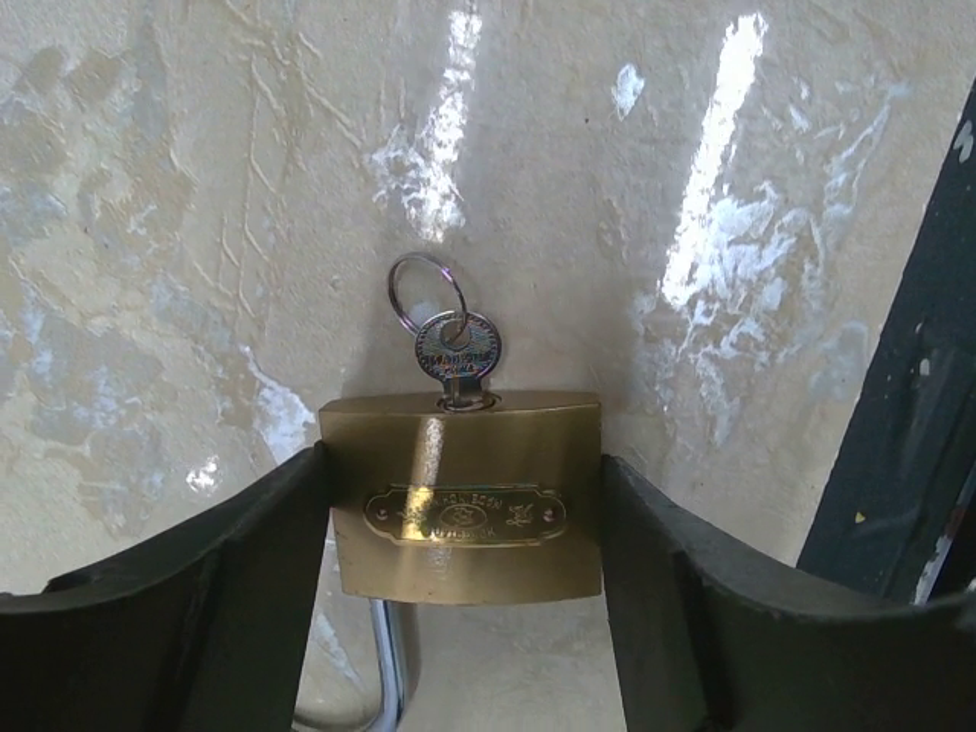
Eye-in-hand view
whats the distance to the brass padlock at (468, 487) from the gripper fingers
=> 1.2 cm.
